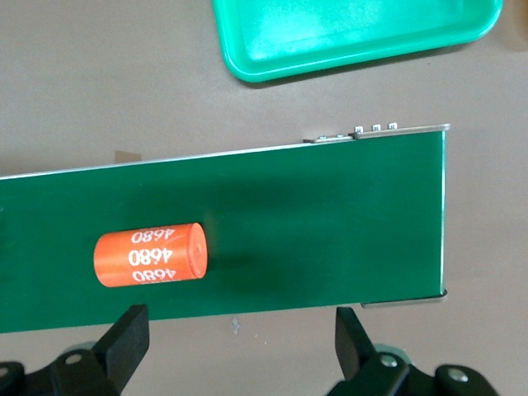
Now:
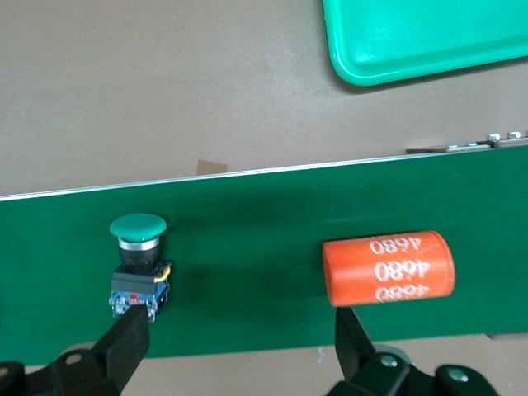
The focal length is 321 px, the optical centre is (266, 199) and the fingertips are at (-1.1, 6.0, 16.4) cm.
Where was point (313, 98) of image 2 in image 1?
[215, 93]
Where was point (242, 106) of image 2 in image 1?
[153, 101]
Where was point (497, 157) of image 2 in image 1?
[358, 147]
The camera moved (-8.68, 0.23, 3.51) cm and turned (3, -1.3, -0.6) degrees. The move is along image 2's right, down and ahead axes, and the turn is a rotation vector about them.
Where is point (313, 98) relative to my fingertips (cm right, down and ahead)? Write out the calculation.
Match in image 1: (215, 93)
Lens distortion: small
Without the rotation = (215, 93) rotated by (-3, 1.3, 0.6) degrees = (224, 111)
Disparity in x = 224 − 313 = -89 px
Pixels from centre = 224 − 266 = -42 px
Depth = (focal length × move right − pixels from centre × move ahead) / disparity = (321 × (-8.68) − (-42) × 3.51) / (-89) = (-2786.28 − (-147.42)) / (-89) = -2638.86 / (-89) = 29.7 cm
Right of the camera = (x − centre x) × depth / focal length = (313 − 266) × 29.7 / 321 = 4.3 cm
Down from the camera = (y − centre y) × depth / focal length = (98 − 199) × 29.7 / 321 = -9.3 cm
From the fingertips = (right, down, depth) − fingertips = (4.3, -9.3, 29.7) − (-1.1, 6.0, 16.4) = (5.4, -15.3, 13.3) cm
If I closed now, would that point be between the fingertips? no
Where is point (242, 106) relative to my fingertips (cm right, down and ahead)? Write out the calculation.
Match in image 1: (153, 101)
Lens distortion: small
Without the rotation = (153, 101) rotated by (-3, 1.3, 0.6) degrees = (164, 119)
Disparity in x = 164 − 242 = -78 px
Pixels from centre = 164 − 266 = -102 px
Depth = (focal length × move right − pixels from centre × move ahead) / disparity = (321 × (-8.68) − (-102) × 3.51) / (-78) = (-2786.28 − (-358.02)) / (-78) = -2428.26 / (-78) = 31.1 cm
Right of the camera = (x − centre x) × depth / focal length = (242 − 266) × 31.1 / 321 = -2.3 cm
Down from the camera = (y − centre y) × depth / focal length = (106 − 199) × 31.1 / 321 = -9.0 cm
From the fingertips = (right, down, depth) − fingertips = (-2.3, -9.0, 31.1) − (-1.1, 6.0, 16.4) = (-1.2, -15.0, 14.7) cm
If I closed now, would that point be between the fingertips? no
